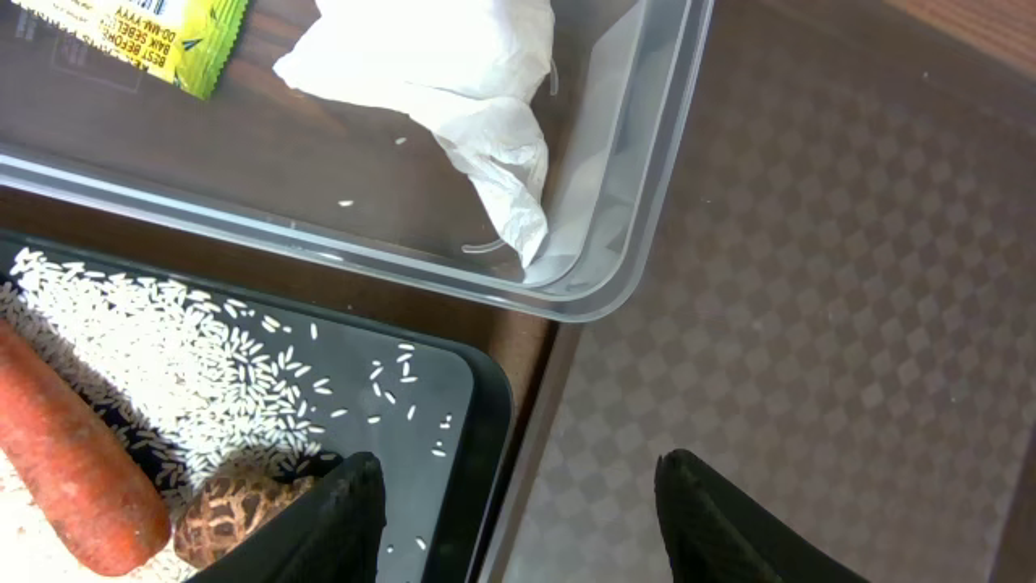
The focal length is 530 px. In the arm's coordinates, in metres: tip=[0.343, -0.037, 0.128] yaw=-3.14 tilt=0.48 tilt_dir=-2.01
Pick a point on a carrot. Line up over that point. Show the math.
Carrot: at (99, 501)
Going straight down, the gripper lands at: (451, 362)
Gap right in the image ≈ -0.122 m
Gap up in the image ≈ -0.042 m
Image right, in the arm's axes = (cos(yaw), sin(yaw)) = (cos(-3.14), sin(-3.14)) = (-1.000, -0.002)
Image up, in the arm's axes = (-sin(yaw), cos(yaw)) = (0.002, -1.000)
Move = gap right × image right + gap up × image up = -0.122 × (-1.000, -0.002) + (-0.042) × (0.002, -1.000) = (0.122, 0.042) m
New position = tip + move = (0.343, -0.037) + (0.122, 0.042) = (0.465, 0.005) m
Distance to move = √(0.122² + 0.042²) = 0.129 m
Lined up to begin with (within 0.02 m)? 0.129 ≥ 0.02, so no
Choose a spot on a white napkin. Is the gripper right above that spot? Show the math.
White napkin: at (444, 62)
Going straight down, the gripper lands at: (451, 362)
Gap right in the image ≈ -0.006 m
Gap up in the image ≈ 0.120 m
Image right, in the arm's axes = (cos(yaw), sin(yaw)) = (cos(-3.14), sin(-3.14)) = (-1.000, -0.002)
Image up, in the arm's axes = (-sin(yaw), cos(yaw)) = (0.002, -1.000)
Move = gap right × image right + gap up × image up = -0.006 × (-1.000, -0.002) + 0.120 × (0.002, -1.000) = (0.006, -0.120) m
New position = tip + move = (0.343, -0.037) + (0.006, -0.120) = (0.349, -0.157) m
Distance to move = √(0.006² + (-0.120)²) = 0.120 m
Lined up (within 0.02 m)? 0.120 ≥ 0.02, so no
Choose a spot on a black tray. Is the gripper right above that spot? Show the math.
Black tray: at (441, 488)
Going straight down, the gripper lands at: (451, 362)
Gap right in the image ≈ -0.004 m
Gap up in the image ≈ -0.055 m
Image right, in the arm's axes = (cos(yaw), sin(yaw)) = (cos(-3.14), sin(-3.14)) = (-1.000, -0.002)
Image up, in the arm's axes = (-sin(yaw), cos(yaw)) = (0.002, -1.000)
Move = gap right × image right + gap up × image up = -0.004 × (-1.000, -0.002) + (-0.055) × (0.002, -1.000) = (0.004, 0.055) m
New position = tip + move = (0.343, -0.037) + (0.004, 0.055) = (0.347, 0.018) m
Distance to move = √(0.004² + 0.055²) = 0.055 m
Lined up (within 0.02 m)? 0.055 ≥ 0.02, so no
